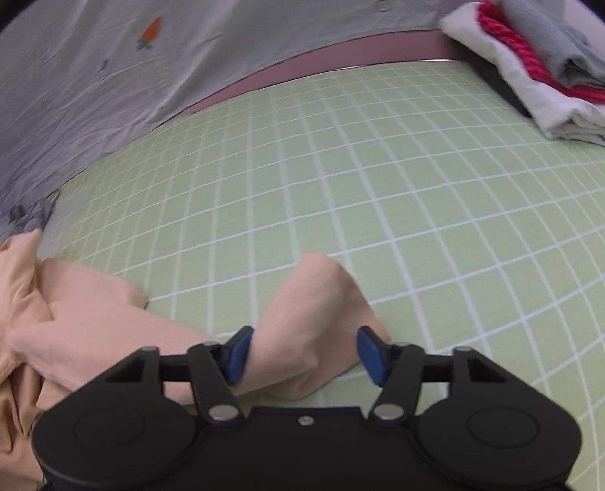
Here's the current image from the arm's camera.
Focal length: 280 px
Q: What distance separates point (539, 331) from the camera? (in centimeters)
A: about 14.1 cm
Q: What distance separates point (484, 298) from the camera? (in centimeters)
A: about 16.5 cm
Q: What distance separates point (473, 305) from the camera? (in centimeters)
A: about 16.5 cm
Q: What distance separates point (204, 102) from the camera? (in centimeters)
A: about 44.3 cm
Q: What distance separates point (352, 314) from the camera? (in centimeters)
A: about 13.8 cm
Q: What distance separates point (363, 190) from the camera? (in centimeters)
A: about 24.0 cm
